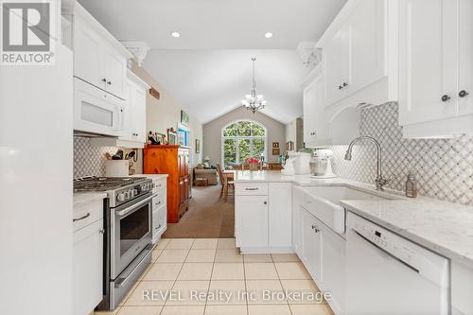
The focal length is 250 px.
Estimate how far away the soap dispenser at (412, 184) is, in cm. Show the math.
Opposite edges: (411, 171), (411, 197)
Actual size ≈ 17.5 cm
Apparent size = 197 - 171 = 26 px
Distance from the camera = focal length * actual size / apparent size = 250 * 17.5 / 26 = 168.3 cm
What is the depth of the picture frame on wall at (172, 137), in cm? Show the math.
Opposite edges: (172, 128), (172, 144)
Actual size ≈ 41.2 cm
Apparent size = 144 - 128 = 16 px
Distance from the camera = focal length * actual size / apparent size = 250 * 41.2 / 16 = 643.8 cm
